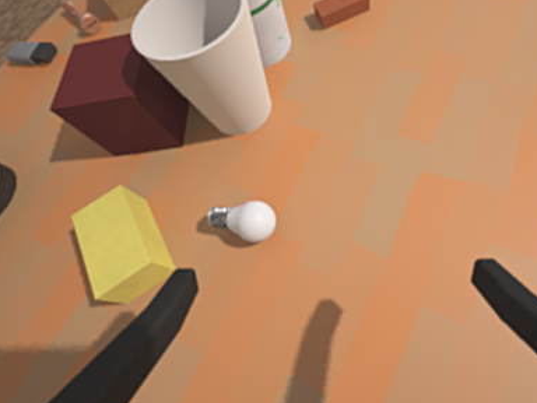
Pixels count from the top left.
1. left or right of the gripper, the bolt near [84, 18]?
Left
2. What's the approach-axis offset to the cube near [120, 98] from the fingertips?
Roughly 12.0cm
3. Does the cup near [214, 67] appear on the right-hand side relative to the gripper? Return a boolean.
False
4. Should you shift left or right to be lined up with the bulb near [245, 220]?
Left
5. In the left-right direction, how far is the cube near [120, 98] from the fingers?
12.8cm left
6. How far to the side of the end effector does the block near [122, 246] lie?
12.4cm left
